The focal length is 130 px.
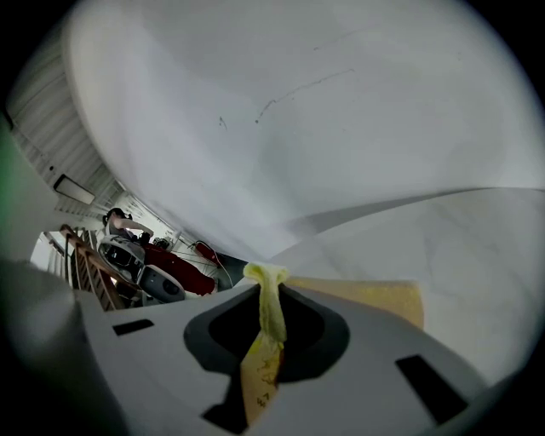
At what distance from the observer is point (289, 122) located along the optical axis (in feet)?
0.473

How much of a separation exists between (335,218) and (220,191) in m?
0.313

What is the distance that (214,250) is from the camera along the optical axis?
1637 mm

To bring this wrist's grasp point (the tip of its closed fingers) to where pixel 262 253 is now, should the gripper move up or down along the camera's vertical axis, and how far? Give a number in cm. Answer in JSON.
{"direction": "down", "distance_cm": 15.0}

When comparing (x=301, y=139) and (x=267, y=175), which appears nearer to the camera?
(x=301, y=139)

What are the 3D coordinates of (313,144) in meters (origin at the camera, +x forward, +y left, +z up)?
(0.157, -0.057, 0.103)

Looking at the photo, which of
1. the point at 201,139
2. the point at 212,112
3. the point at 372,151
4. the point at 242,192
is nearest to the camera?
the point at 372,151

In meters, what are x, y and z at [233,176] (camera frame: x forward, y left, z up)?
(0.282, 0.088, 0.099)

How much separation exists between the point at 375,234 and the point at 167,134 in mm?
472

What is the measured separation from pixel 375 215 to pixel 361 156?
8.5 cm

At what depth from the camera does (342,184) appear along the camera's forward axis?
187 mm

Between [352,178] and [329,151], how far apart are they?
5.6 cm

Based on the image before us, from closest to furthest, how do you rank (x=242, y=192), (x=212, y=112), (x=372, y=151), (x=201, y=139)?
(x=372, y=151), (x=212, y=112), (x=201, y=139), (x=242, y=192)

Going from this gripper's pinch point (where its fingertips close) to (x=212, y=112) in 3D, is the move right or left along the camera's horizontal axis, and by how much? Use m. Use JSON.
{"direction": "left", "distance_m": 0.091}

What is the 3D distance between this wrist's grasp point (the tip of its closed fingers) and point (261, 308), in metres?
0.024

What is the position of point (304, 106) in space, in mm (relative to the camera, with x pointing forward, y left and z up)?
(121, -39, 134)

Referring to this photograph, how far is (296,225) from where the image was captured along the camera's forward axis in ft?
1.123

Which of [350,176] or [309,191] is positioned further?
[309,191]

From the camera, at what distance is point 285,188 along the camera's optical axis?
250mm

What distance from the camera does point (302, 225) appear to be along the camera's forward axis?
0.329m

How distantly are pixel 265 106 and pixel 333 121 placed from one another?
89 millimetres

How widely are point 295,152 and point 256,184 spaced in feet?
0.394

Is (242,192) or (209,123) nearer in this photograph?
(209,123)

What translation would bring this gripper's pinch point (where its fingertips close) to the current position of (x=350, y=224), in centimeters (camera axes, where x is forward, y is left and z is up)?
(6.8, -12.4, 4.6)

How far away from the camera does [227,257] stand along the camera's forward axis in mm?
1603

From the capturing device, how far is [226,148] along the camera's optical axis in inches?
8.72

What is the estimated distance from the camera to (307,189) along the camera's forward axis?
228mm
